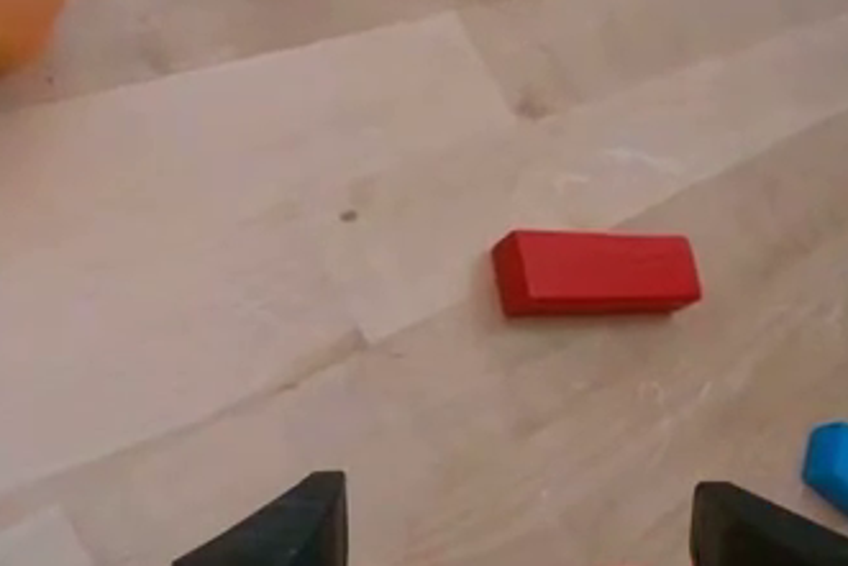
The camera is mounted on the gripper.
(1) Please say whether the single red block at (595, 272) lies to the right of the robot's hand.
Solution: yep
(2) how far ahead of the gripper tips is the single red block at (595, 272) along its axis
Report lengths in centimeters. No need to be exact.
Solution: 17 cm or so.
